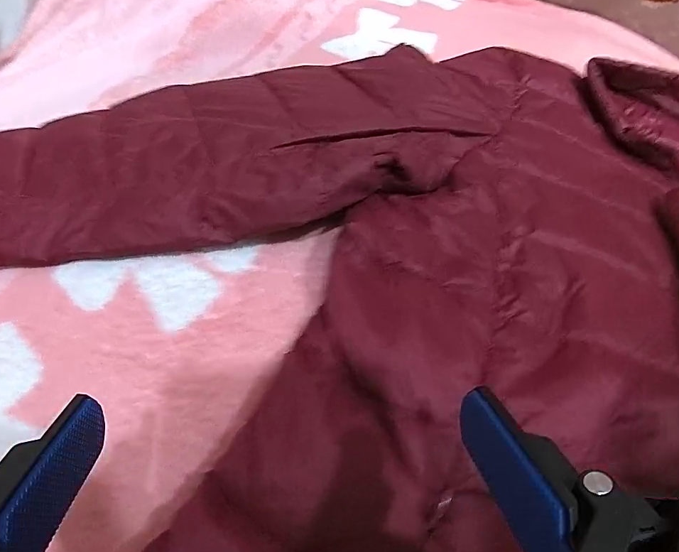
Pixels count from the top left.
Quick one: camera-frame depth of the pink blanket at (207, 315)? 0.192 m
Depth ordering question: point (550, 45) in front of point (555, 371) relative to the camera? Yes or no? No
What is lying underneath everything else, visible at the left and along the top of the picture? A pink and white blanket
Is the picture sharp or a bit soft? The picture is a bit soft, with fine details slightly smeared.
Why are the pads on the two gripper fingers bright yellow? The pads on the gripper fingers aren't yellow; they are blue.
